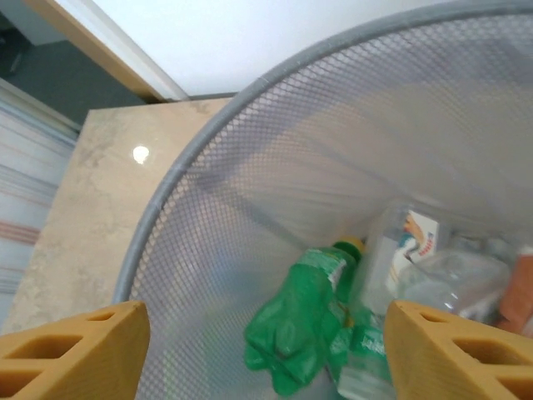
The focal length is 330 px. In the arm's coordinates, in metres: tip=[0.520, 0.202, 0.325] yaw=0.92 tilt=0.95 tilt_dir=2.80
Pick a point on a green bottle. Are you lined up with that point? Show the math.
Green bottle: at (303, 321)
Going straight down, the gripper lands at: (361, 333)
Gap right in the image ≈ -0.028 m
Gap up in the image ≈ 0.006 m
Image right, in the arm's axes = (cos(yaw), sin(yaw)) = (cos(0.92), sin(0.92)) = (0.606, 0.796)
Image up, in the arm's axes = (-sin(yaw), cos(yaw)) = (-0.796, 0.606)
Move = gap right × image right + gap up × image up = -0.028 × (0.606, 0.796) + 0.006 × (-0.796, 0.606) = (-0.022, -0.019) m
New position = tip + move = (0.520, 0.202) + (-0.022, -0.019) = (0.498, 0.183) m
Distance to move = √((-0.022)² + (-0.019)²) = 0.029 m
Lined up (within 0.02 m)? 0.029 ≥ 0.02, so no
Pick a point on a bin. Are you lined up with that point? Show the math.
Bin: at (191, 167)
Going straight down, the gripper lands at: (361, 333)
Gap right in the image ≈ -0.055 m
Gap up in the image ≈ 0.075 m
Image right, in the arm's axes = (cos(yaw), sin(yaw)) = (cos(0.92), sin(0.92)) = (0.606, 0.796)
Image up, in the arm's axes = (-sin(yaw), cos(yaw)) = (-0.796, 0.606)
Move = gap right × image right + gap up × image up = -0.055 × (0.606, 0.796) + 0.075 × (-0.796, 0.606) = (-0.093, 0.002) m
New position = tip + move = (0.520, 0.202) + (-0.093, 0.002) = (0.427, 0.204) m
Distance to move = √((-0.093)² + 0.002²) = 0.093 m
Lined up (within 0.02 m)? 0.093 ≥ 0.02, so no
